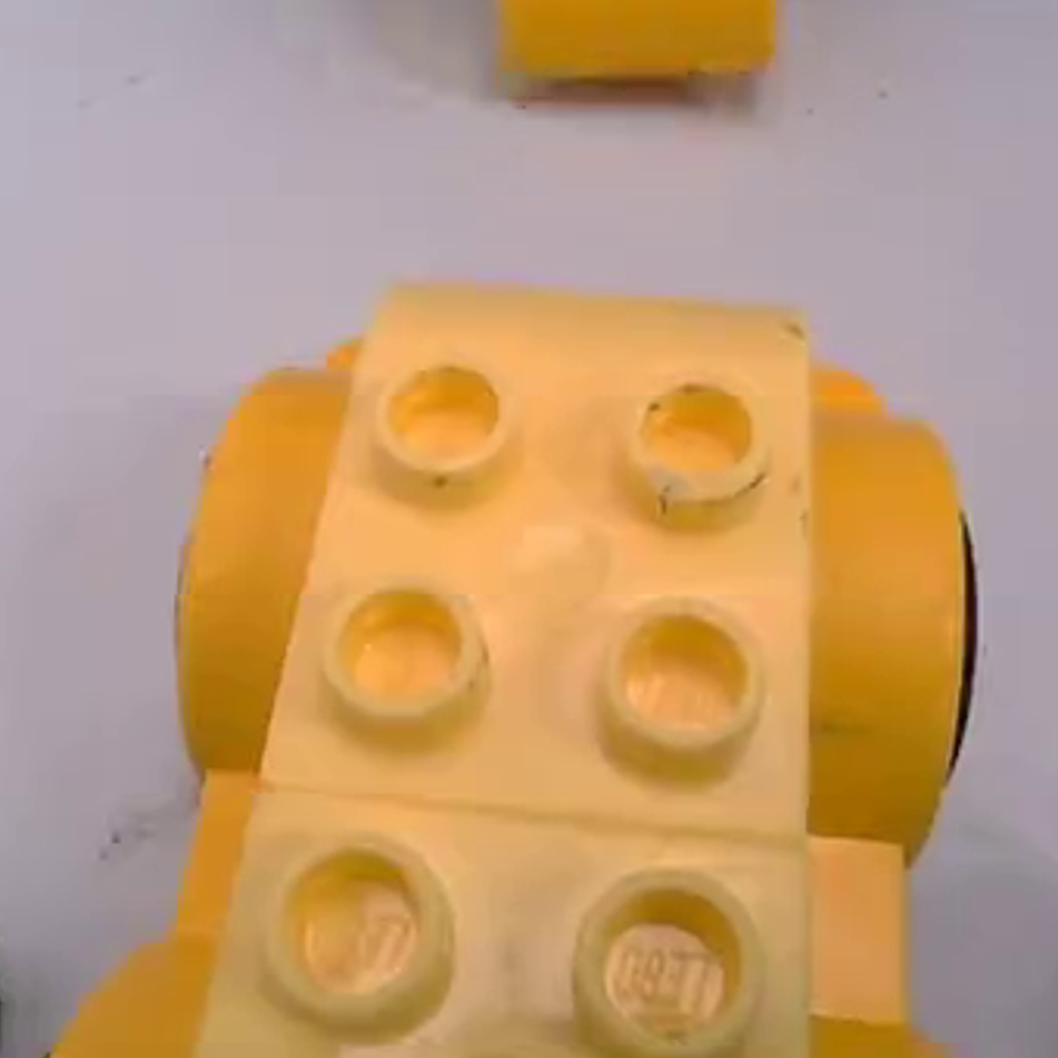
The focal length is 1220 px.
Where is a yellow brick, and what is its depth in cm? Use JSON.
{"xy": [558, 595], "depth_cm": 7.3}
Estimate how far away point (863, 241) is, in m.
0.142
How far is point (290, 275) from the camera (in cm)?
14.1
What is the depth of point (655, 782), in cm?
6.8
